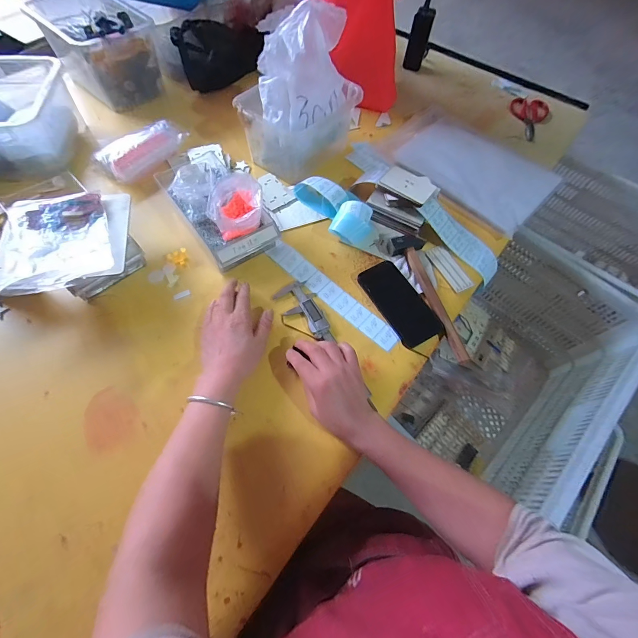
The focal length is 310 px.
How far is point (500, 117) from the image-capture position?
900 millimetres

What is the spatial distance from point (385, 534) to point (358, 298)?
37.1 centimetres

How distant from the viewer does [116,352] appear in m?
0.480

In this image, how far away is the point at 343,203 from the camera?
607 mm

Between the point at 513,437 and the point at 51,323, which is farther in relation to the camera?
the point at 513,437

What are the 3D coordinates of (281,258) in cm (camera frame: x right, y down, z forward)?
(-7.1, -11.3, 58.0)

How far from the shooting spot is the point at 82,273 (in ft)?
1.487

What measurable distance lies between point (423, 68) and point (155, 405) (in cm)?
124.2

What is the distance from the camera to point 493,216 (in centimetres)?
66.1

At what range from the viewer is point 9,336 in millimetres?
494

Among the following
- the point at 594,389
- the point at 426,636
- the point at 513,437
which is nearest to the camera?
the point at 426,636

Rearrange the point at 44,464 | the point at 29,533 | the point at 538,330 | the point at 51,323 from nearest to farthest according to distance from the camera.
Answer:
1. the point at 29,533
2. the point at 44,464
3. the point at 51,323
4. the point at 538,330

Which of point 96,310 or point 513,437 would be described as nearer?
point 96,310

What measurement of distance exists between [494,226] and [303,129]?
441 millimetres

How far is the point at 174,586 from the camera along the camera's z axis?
0.244m

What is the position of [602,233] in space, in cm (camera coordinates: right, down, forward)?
(97.7, -29.3, 107.1)

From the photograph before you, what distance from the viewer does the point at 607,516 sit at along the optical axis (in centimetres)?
109.8

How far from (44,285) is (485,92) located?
1.214 metres

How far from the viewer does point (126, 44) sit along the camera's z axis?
2.285 feet

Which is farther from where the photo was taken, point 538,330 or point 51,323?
point 538,330

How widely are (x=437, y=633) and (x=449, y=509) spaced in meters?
0.152

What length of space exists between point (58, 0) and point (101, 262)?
82.5cm

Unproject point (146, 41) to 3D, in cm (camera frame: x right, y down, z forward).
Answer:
(-39.6, -63.6, 71.3)
